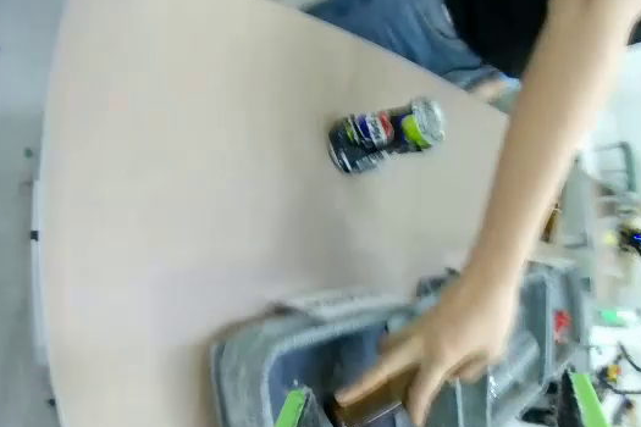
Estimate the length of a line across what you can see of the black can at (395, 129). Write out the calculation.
Physical size ≈ 13.4 cm
Opposite edges: (329, 153), (441, 113)
Size in pixels = √((441 − 329)² + (153 − 113)²) = 119 px
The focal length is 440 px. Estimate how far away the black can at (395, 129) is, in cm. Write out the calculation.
Distance = focal length × physical size / size in pixels = 440 × 13.4 / 119 = 49.5 cm
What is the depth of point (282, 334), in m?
0.36
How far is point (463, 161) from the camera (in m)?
0.74
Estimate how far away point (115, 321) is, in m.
0.32
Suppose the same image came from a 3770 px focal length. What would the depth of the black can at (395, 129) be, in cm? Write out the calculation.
Distance = focal length × physical size / size in pixels = 3770 × 13.4 / 119 = 424.5 cm
